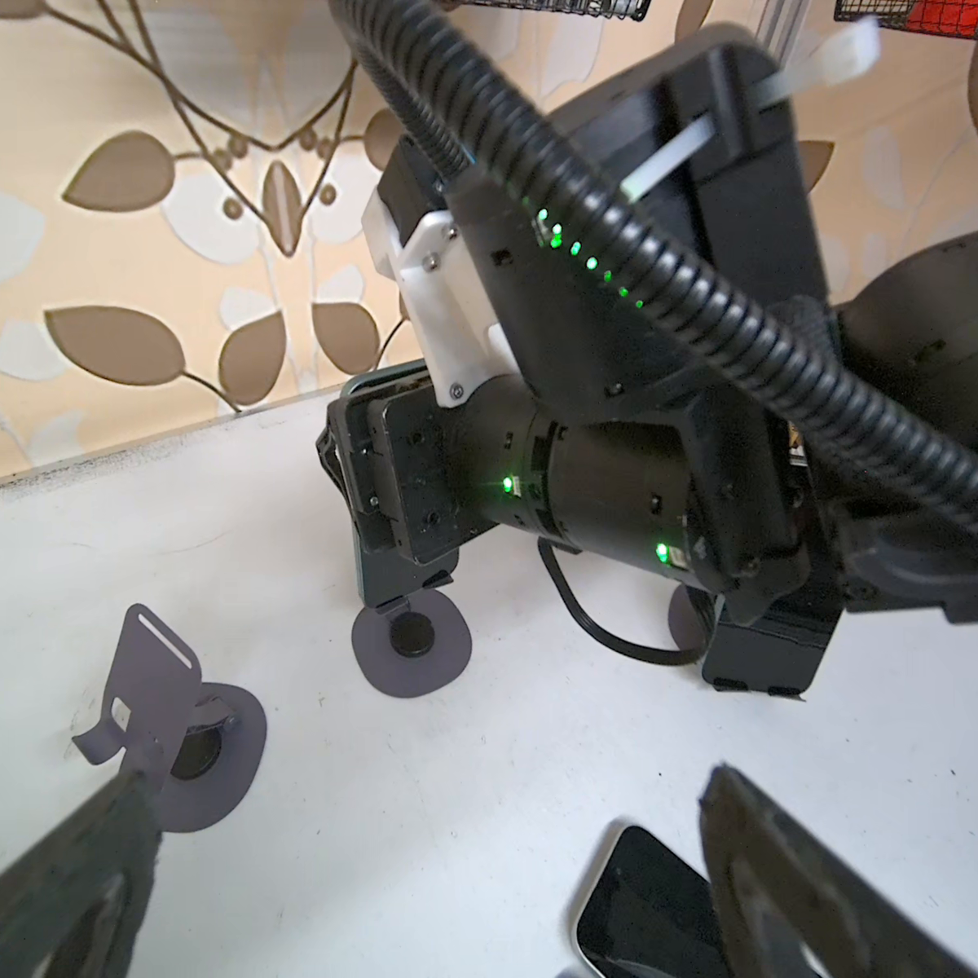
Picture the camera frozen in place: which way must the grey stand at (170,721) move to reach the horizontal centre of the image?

right

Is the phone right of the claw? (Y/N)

Y

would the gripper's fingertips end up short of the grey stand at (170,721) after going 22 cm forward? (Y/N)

N

